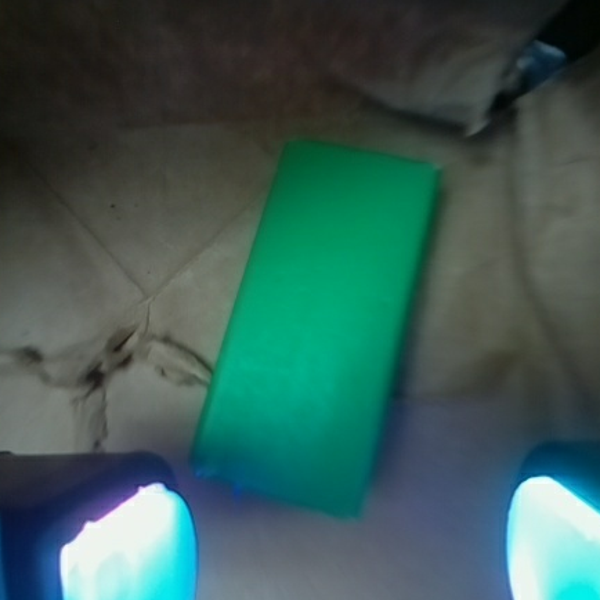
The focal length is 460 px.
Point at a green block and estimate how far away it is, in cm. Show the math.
Location: (302, 386)
Edges: (273, 495), (359, 151)
Apparent size = √((359 - 273)² + (495 - 151)²) = 355 px
Real size ≈ 6.0 cm
Distance = focal length · real size / apparent size = 460 · 6.0 / 355 = 7.8 cm
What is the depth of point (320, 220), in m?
0.08
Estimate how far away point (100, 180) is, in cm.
9.8
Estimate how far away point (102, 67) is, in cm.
9.3
